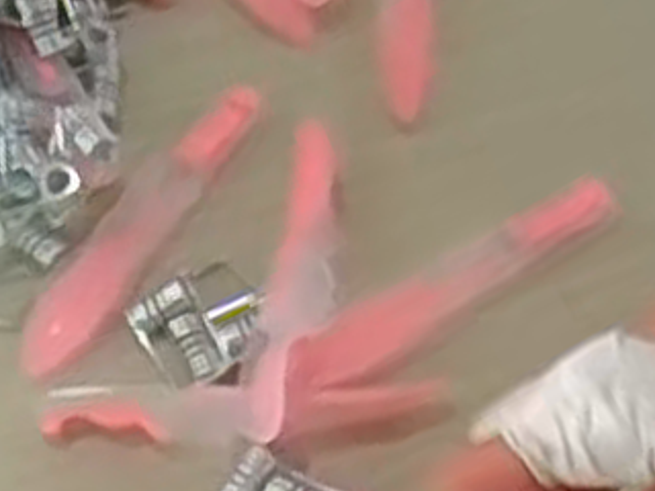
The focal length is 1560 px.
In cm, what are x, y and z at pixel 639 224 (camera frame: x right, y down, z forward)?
(6.7, -0.5, 34.3)

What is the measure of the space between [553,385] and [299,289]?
9.9 cm

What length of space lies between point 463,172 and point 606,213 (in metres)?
0.03

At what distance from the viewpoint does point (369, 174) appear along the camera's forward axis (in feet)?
1.13

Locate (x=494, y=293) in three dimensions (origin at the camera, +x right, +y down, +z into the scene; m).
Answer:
(0.034, 0.010, 0.325)

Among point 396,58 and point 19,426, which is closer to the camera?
point 19,426

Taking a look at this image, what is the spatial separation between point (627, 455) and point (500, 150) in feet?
0.47

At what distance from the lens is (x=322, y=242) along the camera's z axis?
0.32m

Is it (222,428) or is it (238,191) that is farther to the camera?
(238,191)

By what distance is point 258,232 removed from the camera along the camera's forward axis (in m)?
0.33

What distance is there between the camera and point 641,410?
0.704 ft

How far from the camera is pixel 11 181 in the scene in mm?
324

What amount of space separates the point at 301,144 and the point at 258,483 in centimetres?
8.0

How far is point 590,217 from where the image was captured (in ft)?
1.11

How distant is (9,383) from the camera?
12.38 inches

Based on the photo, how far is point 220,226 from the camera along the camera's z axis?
334 mm

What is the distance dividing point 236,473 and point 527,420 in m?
0.09

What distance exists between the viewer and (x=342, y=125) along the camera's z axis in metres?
0.35

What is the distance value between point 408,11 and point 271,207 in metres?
0.06

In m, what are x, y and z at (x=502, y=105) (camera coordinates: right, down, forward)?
(0.039, -0.032, 0.355)
